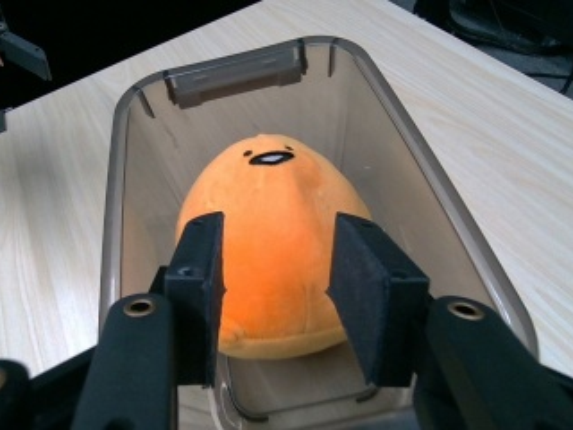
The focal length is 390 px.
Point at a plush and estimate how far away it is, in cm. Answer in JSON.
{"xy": [273, 206], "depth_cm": 20.8}
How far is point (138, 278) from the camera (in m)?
0.192
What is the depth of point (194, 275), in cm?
7.4
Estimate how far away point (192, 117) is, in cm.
28.2
